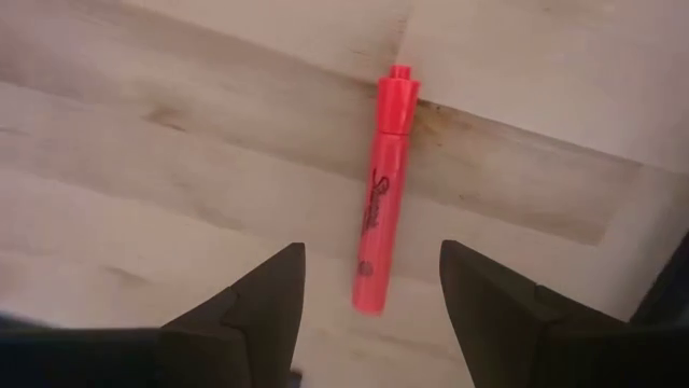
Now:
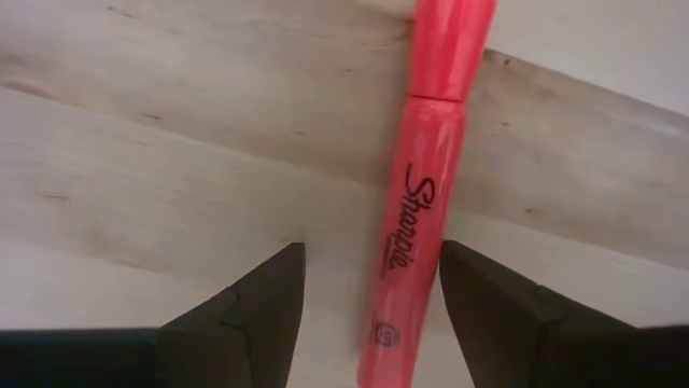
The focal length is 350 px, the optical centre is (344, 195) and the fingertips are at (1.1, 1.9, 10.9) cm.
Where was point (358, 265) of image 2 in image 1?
[347, 226]
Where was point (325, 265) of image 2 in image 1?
[326, 225]
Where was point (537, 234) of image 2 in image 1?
[467, 212]
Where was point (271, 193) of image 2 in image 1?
[294, 181]
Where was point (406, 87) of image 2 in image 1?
[375, 123]
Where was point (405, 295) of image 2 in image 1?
[376, 244]
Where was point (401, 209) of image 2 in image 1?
[370, 194]
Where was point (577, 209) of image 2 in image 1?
[493, 197]
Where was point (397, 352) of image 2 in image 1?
[373, 280]
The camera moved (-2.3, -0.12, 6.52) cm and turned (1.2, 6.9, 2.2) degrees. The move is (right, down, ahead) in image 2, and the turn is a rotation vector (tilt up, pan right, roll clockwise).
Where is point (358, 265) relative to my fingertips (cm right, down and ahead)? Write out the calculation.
Match in image 1: (347, 226)
Lens distortion: small
Corrected for the turn = (347, 226) rotated by (-1.2, -6.9, -2.2) degrees = (306, 234)
Shift in x = 306 − 358 = -52 px
Pixels from centre = 306 − 344 = -38 px
Depth = (focal length × move right − pixels from centre × move ahead) / shift = (350 × (-2.3) − (-38) × 6.52) / (-52) = (-805 − (-247.76)) / (-52) = -557.24 / (-52) = 10.7 cm
Right of the camera = (x − centre x) × depth / focal length = (358 − 344) × 10.7 / 350 = 0.4 cm
Down from the camera = (y − centre y) × depth / focal length = (265 − 195) × 10.7 / 350 = 2.1 cm
From the fingertips = (right, down, depth) − fingertips = (0.4, 2.1, 10.7) − (1.1, 1.9, 10.9) = (-0.7, 0.2, -0.2) cm
If I closed now, would that point be between the fingertips? yes
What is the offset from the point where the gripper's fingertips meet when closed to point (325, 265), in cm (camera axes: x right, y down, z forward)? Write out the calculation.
Match in image 1: (326, 225)
Lens distortion: small
Corrected for the turn = (326, 225) rotated by (-1.2, -6.9, -2.2) degrees = (285, 234)
Shift in x = 285 − 325 = -40 px
Pixels from centre = 285 − 344 = -59 px
Depth = (focal length × move right − pixels from centre × move ahead) / shift = (350 × (-2.3) − (-59) × 6.52) / (-40) = (-805 − (-384.68)) / (-40) = -420.32 / (-40) = 10.5 cm
Right of the camera = (x − centre x) × depth / focal length = (325 − 344) × 10.5 / 350 = -0.6 cm
Down from the camera = (y − centre y) × depth / focal length = (265 − 195) × 10.5 / 350 = 2.1 cm
From the fingertips = (right, down, depth) − fingertips = (-0.6, 2.1, 10.5) − (1.1, 1.9, 10.9) = (-1.7, 0.2, -0.4) cm
If I closed now, would that point be between the fingertips? yes
